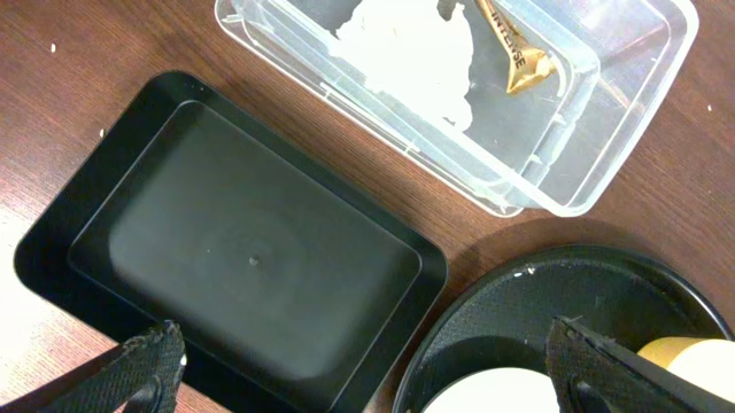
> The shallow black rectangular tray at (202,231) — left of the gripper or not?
Yes.
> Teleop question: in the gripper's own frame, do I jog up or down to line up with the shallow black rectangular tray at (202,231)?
You'd move down.
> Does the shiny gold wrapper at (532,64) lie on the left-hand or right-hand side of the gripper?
right
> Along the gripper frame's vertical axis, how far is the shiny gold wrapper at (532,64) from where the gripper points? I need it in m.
It's 0.042 metres up.
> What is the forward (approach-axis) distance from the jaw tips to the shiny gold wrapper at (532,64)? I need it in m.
Approximately 0.276 metres.
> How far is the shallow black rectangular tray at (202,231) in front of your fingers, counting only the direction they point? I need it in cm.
19.5 centimetres more.
